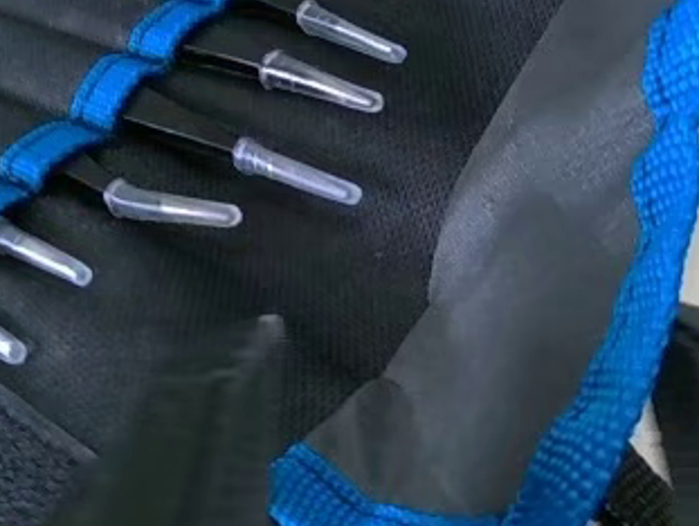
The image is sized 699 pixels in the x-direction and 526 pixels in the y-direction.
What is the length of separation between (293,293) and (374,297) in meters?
0.012

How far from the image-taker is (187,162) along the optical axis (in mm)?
148

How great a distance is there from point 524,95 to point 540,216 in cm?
3.1

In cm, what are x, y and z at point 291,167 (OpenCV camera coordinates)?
(-0.9, -1.5, 14.2)

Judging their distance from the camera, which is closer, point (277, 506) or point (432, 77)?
point (277, 506)

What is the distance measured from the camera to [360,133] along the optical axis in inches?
5.76

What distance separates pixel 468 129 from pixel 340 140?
21 mm

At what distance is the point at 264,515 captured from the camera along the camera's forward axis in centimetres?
8.1

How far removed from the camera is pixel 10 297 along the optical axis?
141 mm

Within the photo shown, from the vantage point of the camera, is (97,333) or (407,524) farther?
(97,333)

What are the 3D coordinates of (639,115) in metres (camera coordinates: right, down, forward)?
(0.034, -0.017, 0.101)

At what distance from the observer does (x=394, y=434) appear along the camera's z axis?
0.356 ft

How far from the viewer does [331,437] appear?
11.1cm

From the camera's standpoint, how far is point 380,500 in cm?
9.9

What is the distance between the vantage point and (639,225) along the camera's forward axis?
0.301 feet

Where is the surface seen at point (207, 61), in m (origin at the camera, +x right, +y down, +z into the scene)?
(-0.025, -0.036, 0.158)

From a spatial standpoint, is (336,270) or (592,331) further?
(336,270)

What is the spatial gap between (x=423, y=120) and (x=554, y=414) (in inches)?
2.75

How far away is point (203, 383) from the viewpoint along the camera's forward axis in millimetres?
75

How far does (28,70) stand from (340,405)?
0.090 metres
